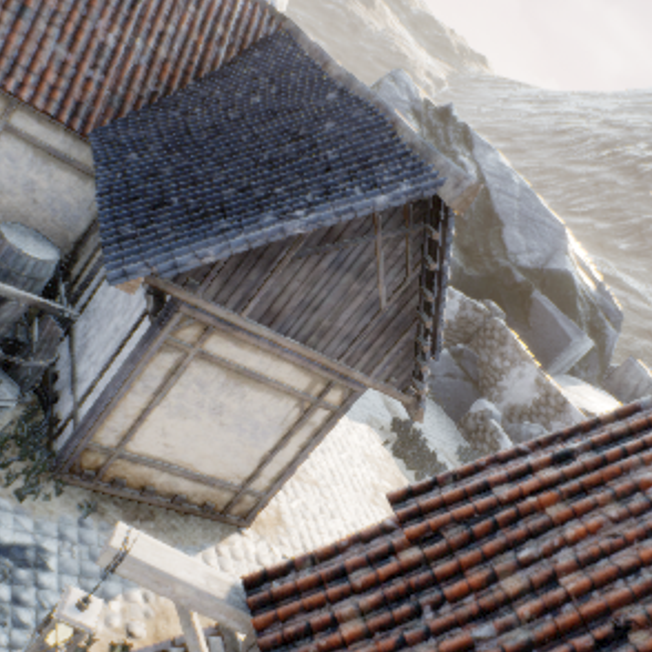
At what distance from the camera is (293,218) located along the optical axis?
26.4 ft

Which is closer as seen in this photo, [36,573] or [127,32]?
[36,573]

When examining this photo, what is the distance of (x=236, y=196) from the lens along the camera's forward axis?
28.5 feet

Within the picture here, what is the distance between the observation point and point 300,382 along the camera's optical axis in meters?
9.68

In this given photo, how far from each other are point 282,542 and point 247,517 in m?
0.83

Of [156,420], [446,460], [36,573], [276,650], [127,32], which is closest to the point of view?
[276,650]

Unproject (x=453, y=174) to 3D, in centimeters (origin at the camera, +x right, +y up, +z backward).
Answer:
(148, 172, -799)

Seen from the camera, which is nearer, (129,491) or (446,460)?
(129,491)

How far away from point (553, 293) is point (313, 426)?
18.5 meters

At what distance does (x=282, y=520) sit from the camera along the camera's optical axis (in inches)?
461

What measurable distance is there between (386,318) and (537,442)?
4065mm

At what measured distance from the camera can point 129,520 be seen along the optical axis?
31.4ft

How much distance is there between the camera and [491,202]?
27082mm

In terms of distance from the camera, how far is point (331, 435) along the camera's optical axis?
1539cm

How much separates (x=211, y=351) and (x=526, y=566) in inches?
201

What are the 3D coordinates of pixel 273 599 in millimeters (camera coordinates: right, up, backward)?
(-350, -1977, -5119)

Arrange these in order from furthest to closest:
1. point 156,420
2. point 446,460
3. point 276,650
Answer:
point 446,460
point 156,420
point 276,650

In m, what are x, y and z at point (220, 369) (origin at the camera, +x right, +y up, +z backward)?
(-1.28, -0.56, -9.17)

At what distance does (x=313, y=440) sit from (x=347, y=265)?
2849mm

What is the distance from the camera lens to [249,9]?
13388 mm

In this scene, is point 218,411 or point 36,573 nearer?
point 36,573

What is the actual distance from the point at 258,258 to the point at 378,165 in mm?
1866

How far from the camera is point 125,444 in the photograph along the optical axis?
30.7 feet
